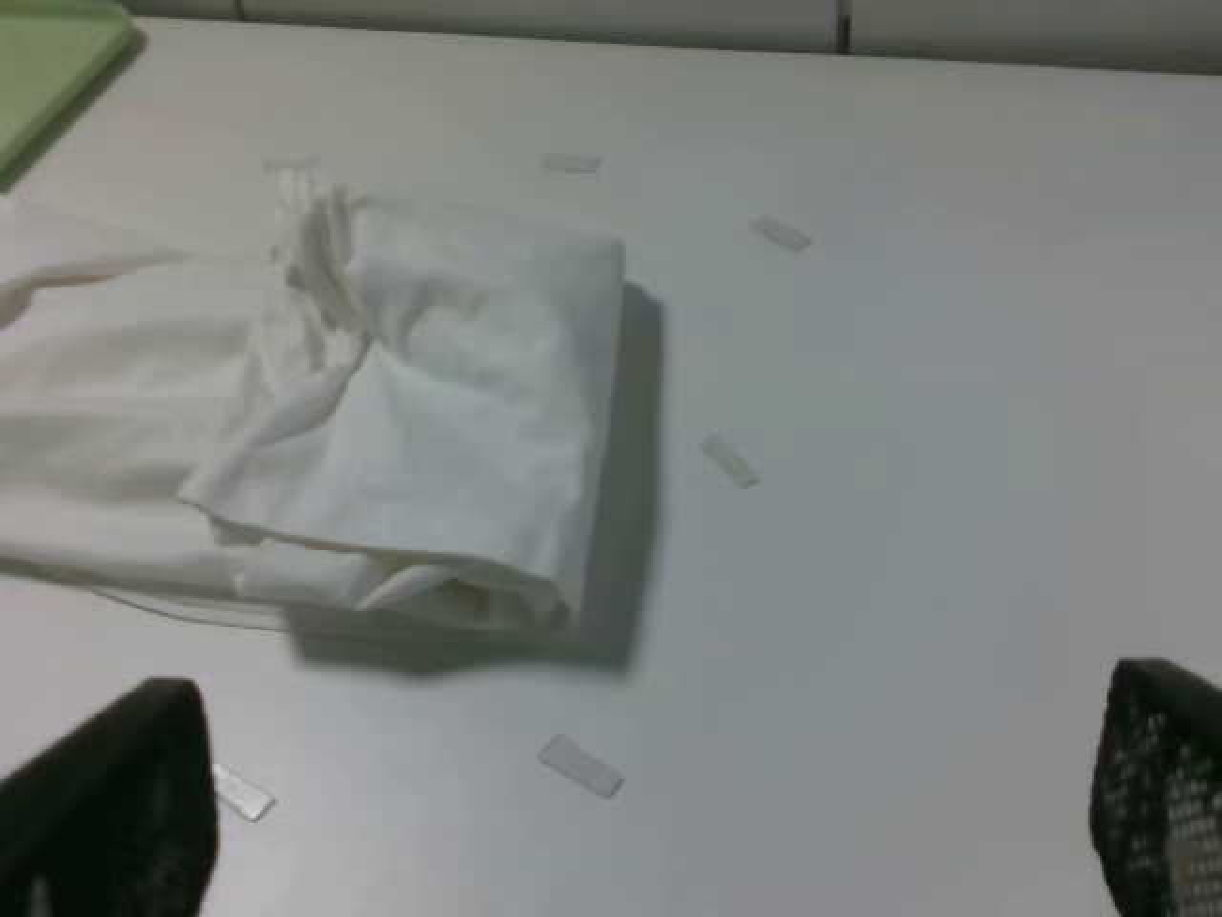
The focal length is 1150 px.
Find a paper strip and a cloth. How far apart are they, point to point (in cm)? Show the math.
Paper strip: pixel (562, 755), depth ≈ 39.3 cm
Cloth: pixel (350, 430), depth ≈ 45.2 cm
Gap across the image ≈ 14.1 cm
Depth gap = 45.2 − 39.3 = 5.9 cm
Distance = √(gap across the image² + depth gap²) = √(14.1² + 5.9²) = 15.3 cm
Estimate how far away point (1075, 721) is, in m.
0.381
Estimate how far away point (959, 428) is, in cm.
46.9
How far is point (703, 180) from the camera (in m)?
0.603
